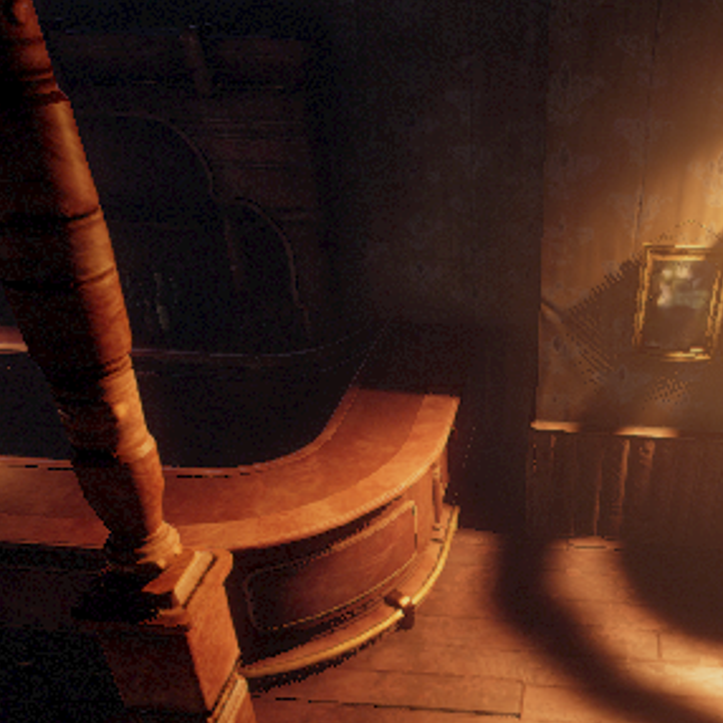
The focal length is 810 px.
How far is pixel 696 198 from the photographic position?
423 cm

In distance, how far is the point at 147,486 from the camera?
244cm

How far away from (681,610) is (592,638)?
618 millimetres

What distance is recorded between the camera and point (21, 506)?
14.4 ft

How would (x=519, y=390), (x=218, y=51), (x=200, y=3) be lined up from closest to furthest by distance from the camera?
(x=218, y=51)
(x=200, y=3)
(x=519, y=390)

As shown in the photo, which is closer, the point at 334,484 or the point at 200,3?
the point at 334,484

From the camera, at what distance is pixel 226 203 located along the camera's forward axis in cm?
590

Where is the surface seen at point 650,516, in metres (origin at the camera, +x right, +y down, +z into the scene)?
(1.91, 1.02, 5.01)

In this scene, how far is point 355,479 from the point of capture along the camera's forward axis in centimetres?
437

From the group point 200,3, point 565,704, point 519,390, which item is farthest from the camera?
point 519,390

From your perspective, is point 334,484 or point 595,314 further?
point 595,314

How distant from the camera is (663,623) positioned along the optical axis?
4.40 metres

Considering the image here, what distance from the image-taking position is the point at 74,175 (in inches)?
83.3

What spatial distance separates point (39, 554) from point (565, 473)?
296 centimetres

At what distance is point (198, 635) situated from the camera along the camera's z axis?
8.54 feet

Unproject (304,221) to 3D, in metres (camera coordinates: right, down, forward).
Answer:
(-0.32, -0.88, 5.83)

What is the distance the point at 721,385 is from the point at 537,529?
1560 millimetres

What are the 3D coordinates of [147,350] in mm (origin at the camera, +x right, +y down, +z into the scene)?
(-1415, -18, 6159)

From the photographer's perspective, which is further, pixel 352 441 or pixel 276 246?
pixel 276 246

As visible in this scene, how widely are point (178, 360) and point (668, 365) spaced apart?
3332mm

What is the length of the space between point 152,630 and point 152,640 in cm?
10

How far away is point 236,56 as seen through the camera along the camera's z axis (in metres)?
5.43

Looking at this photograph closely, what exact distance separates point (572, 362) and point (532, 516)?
115 centimetres
